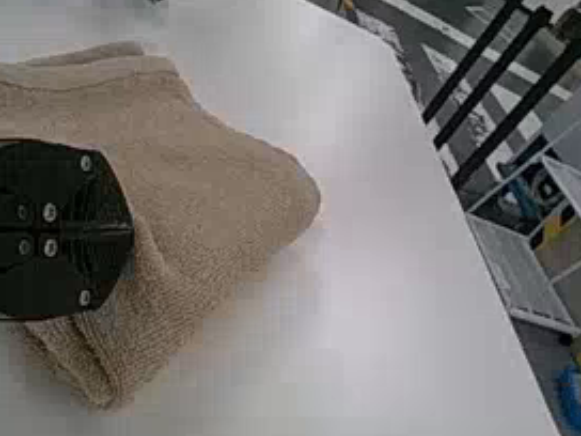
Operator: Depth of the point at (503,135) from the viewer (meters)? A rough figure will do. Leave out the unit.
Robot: 2.06
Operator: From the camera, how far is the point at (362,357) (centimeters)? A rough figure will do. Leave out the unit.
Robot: 28
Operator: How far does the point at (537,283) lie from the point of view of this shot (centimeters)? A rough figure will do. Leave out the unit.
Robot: 201
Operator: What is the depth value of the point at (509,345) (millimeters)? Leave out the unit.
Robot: 357
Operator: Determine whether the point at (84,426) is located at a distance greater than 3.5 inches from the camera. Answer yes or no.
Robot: Yes
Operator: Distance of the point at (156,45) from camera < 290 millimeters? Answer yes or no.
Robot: No
